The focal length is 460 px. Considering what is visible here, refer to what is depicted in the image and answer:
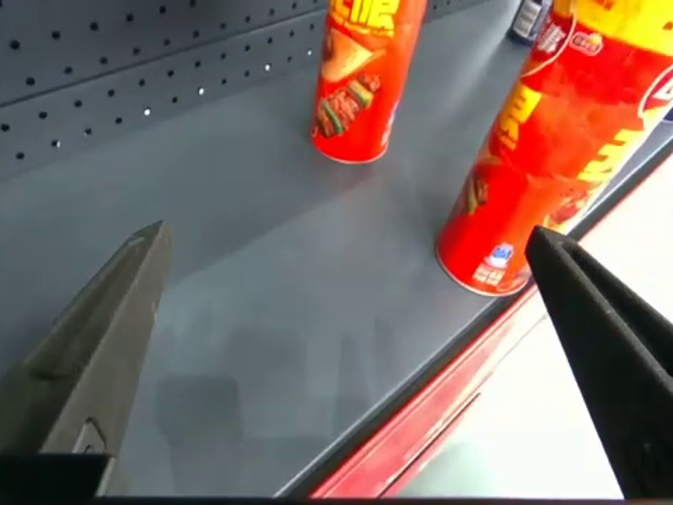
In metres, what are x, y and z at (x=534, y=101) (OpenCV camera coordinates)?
(0.095, -0.072, 0.222)

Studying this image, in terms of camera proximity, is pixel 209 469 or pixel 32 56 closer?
pixel 209 469

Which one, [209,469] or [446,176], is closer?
[209,469]

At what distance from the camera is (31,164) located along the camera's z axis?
32.3 cm

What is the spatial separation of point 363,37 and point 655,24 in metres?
0.166

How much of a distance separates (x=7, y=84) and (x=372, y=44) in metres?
0.239

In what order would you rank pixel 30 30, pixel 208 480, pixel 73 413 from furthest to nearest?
1. pixel 30 30
2. pixel 208 480
3. pixel 73 413

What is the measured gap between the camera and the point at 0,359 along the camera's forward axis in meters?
0.233

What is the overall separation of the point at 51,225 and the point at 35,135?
0.073 meters

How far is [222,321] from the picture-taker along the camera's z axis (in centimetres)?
26.4

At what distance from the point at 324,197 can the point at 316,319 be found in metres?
0.106

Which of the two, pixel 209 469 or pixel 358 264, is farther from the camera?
pixel 358 264

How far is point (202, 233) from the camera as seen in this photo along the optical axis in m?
0.304

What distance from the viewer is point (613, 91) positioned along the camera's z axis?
200 mm

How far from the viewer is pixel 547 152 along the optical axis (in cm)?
23.0

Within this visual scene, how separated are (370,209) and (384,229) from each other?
0.068ft

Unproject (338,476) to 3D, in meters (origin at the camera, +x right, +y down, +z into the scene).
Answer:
(0.001, 0.110, 0.220)

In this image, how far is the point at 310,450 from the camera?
0.736 feet

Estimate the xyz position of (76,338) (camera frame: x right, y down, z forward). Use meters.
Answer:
(-0.047, 0.016, 0.080)

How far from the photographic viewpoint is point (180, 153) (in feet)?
1.158

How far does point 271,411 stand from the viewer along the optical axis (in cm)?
23.4

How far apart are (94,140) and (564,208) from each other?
331 mm

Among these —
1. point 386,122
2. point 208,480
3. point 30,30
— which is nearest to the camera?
point 208,480
